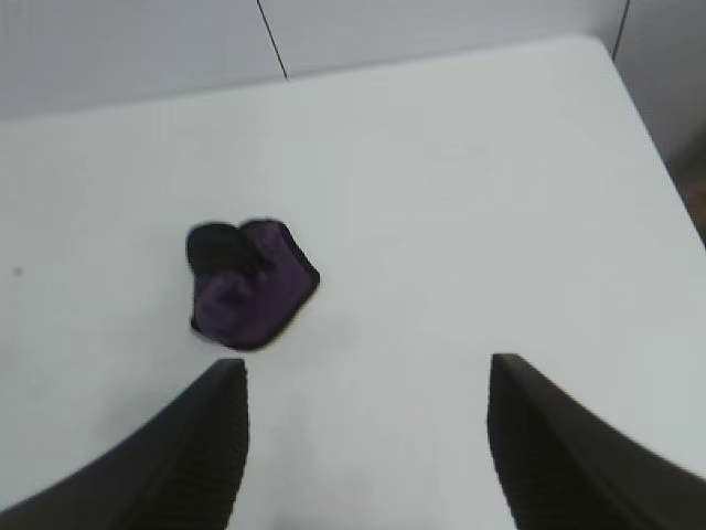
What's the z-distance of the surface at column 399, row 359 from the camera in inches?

approximately 17.1 inches

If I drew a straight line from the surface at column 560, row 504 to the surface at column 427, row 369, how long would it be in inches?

approximately 13.7 inches

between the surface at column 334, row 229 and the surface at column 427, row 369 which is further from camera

the surface at column 334, row 229

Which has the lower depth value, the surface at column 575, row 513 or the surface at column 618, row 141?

the surface at column 575, row 513

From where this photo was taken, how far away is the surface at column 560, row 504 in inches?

approximately 3.2 inches

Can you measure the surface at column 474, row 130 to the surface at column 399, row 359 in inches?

approximately 10.4 inches

